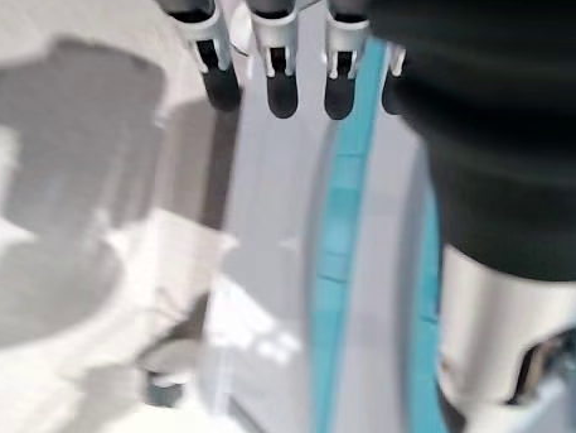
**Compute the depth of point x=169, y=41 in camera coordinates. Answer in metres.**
About 0.577m.

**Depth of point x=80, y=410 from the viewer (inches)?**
I'd estimate 20.4in.

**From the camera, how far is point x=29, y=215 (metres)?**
0.496m.

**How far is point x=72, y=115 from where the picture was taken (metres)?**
I'd say 0.521m.

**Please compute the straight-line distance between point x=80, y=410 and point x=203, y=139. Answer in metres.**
approx 0.410m

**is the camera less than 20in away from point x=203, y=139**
no

